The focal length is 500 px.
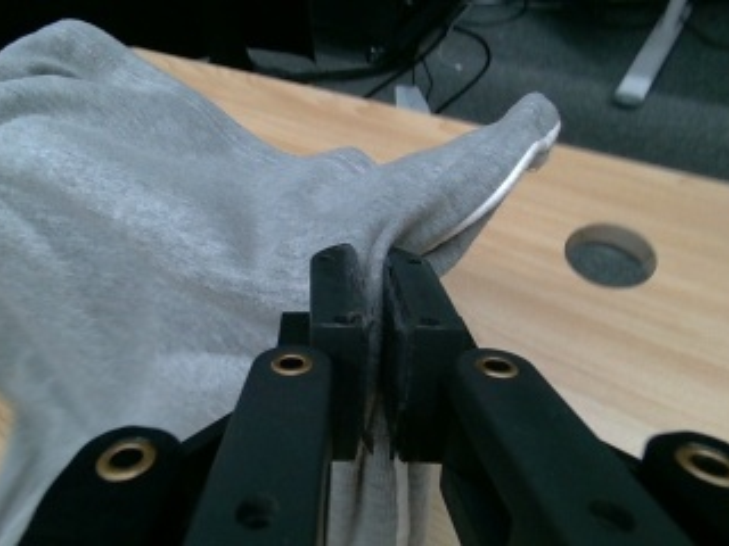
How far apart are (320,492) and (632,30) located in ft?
6.041

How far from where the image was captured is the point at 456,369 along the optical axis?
0.241ft

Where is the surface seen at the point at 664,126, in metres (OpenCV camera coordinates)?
(0.736, -0.363, 1.277)

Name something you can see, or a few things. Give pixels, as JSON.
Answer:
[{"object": "cloth", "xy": [126, 228]}]

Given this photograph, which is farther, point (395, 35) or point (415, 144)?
point (395, 35)

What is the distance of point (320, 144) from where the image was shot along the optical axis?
0.404 metres

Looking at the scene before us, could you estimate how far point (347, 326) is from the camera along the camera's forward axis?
7.7cm

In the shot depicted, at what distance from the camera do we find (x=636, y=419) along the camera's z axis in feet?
0.825

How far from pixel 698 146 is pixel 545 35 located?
60.6 centimetres

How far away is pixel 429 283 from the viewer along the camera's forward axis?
90 millimetres

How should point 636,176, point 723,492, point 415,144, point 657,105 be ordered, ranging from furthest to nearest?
point 657,105 > point 415,144 > point 636,176 > point 723,492

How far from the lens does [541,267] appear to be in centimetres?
31.1

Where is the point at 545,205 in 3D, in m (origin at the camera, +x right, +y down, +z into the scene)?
(0.119, -0.045, 0.338)

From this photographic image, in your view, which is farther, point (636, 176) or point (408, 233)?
point (636, 176)

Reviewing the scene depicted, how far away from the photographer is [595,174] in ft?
1.150

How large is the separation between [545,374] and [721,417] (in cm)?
7.8

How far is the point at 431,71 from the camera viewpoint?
153.3cm
